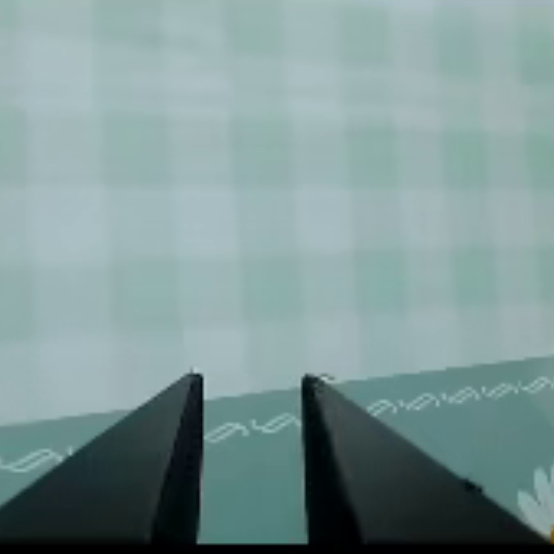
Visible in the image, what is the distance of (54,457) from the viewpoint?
0.372 m

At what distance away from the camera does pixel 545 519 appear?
53.1 centimetres

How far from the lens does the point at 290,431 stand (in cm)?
43.8

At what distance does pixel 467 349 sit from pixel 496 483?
0.297 feet

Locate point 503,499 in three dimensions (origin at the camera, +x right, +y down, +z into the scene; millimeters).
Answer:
(147, 145, 513)

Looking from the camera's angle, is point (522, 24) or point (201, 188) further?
point (522, 24)

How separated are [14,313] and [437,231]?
26.4 centimetres

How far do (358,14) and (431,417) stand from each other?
0.824ft

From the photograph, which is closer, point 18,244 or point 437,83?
point 18,244

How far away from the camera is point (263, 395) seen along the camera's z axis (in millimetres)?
431

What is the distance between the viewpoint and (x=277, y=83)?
0.448 m

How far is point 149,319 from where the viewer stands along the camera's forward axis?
401 millimetres

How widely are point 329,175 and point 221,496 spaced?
0.628 feet

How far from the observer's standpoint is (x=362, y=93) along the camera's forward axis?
0.477m

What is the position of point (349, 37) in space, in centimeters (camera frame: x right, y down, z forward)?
(4.3, -14.4, 47.5)

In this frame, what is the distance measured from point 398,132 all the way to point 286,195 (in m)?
0.092

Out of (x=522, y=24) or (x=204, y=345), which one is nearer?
(x=204, y=345)

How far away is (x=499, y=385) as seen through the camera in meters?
0.518

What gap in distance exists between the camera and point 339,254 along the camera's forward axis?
1.515 feet

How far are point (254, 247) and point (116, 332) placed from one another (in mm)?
91

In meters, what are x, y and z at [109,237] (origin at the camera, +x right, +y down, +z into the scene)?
(-0.084, -0.020, 0.394)
